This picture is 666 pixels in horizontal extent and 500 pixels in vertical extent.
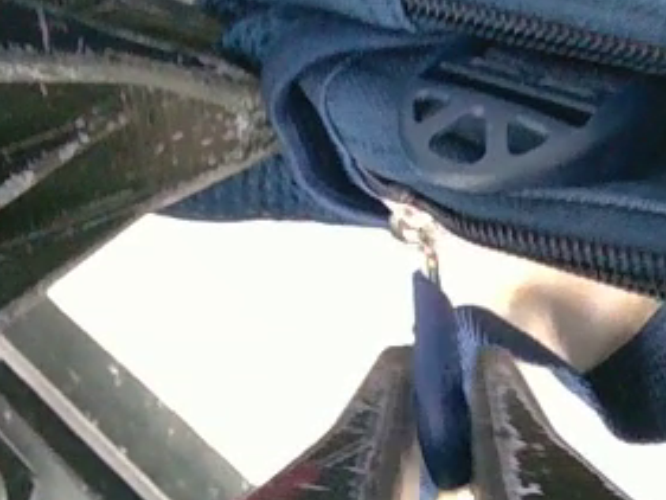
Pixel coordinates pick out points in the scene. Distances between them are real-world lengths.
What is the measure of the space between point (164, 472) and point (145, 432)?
0.01 metres

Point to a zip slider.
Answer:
[415,231]

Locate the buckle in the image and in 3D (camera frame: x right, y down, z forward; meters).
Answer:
(503,112), at (0.023, -0.018, 0.134)

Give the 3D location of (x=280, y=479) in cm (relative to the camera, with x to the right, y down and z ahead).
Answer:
(-0.4, 2.1, 9.8)

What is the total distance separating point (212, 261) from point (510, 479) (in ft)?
0.62

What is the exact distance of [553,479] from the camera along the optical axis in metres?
0.09

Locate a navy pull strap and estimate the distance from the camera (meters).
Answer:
(432, 337), 0.136 meters

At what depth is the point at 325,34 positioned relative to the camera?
0.15 meters

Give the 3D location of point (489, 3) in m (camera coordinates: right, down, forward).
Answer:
(0.021, -0.032, 0.133)

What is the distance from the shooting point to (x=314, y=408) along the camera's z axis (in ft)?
0.83

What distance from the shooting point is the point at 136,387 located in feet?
1.00

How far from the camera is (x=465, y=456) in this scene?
12.8 centimetres

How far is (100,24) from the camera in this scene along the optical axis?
0.14m

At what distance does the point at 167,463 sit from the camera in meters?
0.30

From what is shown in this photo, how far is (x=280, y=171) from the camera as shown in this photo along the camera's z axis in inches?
7.32

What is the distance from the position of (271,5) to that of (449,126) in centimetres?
4.2
